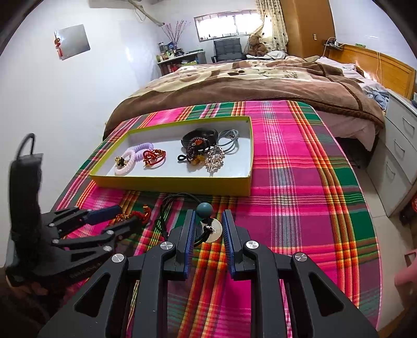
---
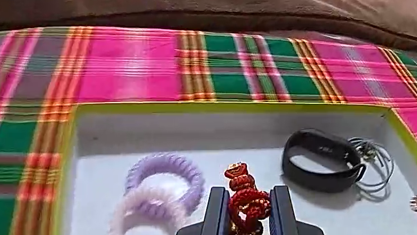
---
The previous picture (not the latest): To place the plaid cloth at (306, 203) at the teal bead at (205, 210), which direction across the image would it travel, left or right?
left
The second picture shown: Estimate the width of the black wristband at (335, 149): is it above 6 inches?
no
